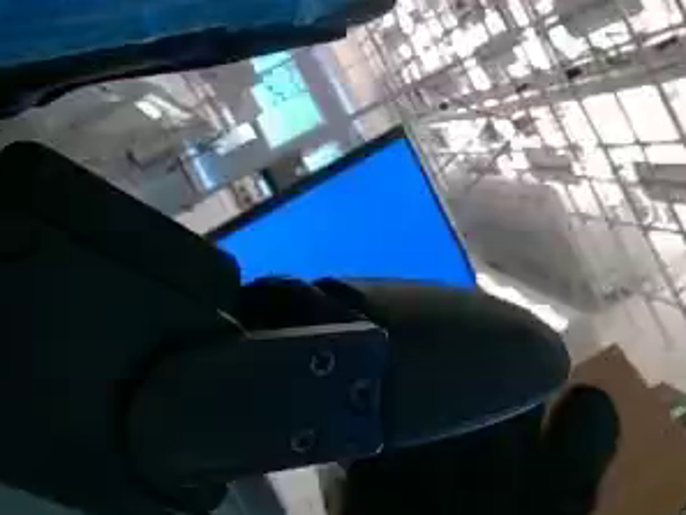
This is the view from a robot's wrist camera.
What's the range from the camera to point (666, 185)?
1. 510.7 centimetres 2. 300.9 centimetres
1.
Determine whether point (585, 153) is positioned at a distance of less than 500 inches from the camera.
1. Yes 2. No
1.
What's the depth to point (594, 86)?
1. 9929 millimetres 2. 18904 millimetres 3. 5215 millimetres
3.
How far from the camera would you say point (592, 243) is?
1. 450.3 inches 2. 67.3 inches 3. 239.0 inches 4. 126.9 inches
3.
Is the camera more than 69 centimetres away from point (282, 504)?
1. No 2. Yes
2.
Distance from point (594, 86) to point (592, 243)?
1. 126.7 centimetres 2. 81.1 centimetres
1.
